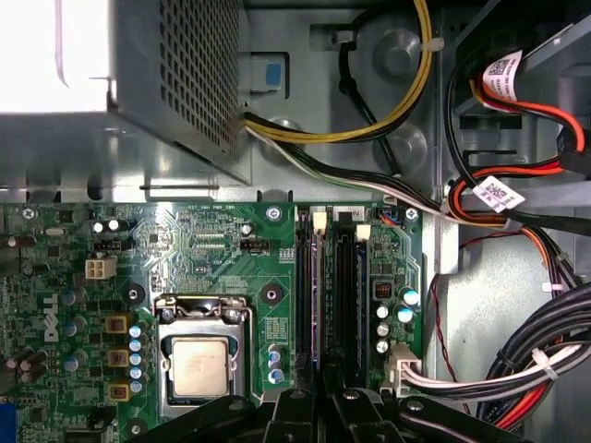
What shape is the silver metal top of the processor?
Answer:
Square with rounded corners
How much extra distance from the camera does the spot at pixel (319, 341) have compared with the spot at pixel (198, 80)?
Answer:
about 2.6in
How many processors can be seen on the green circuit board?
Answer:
There is one processor on the board.
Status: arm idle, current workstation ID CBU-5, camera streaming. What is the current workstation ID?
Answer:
CBU-5
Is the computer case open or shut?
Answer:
The computer case is open.
